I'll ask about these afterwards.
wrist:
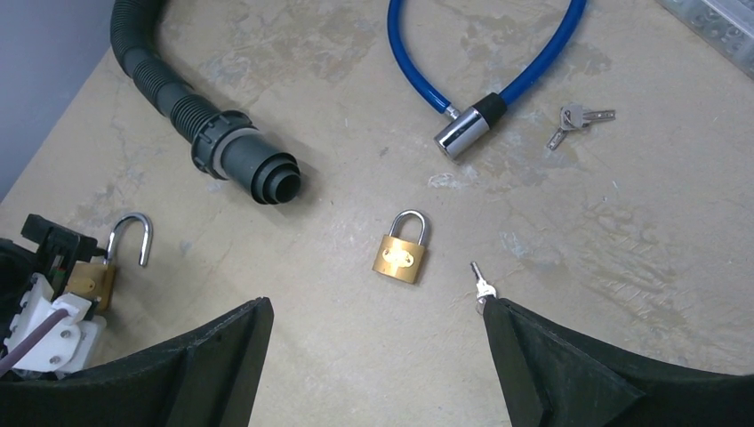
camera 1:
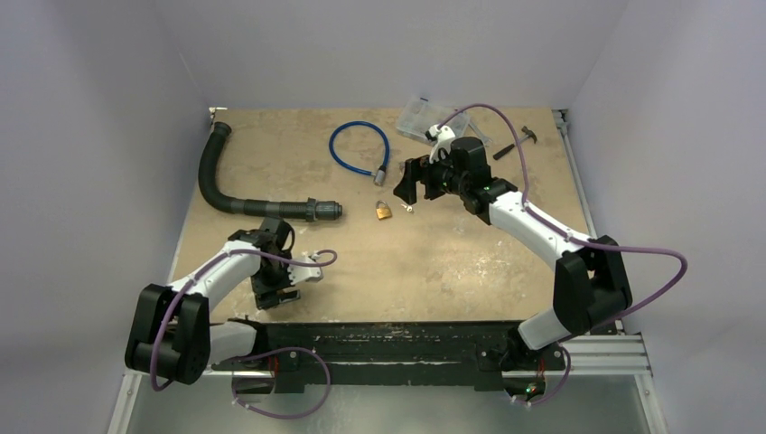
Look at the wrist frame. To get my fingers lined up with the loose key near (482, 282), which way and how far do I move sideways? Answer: right: 7.8 centimeters
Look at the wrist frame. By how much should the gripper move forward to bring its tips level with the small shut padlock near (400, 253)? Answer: ~12.6 centimeters
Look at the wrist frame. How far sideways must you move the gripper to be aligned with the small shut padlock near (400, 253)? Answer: right: 1.7 centimeters
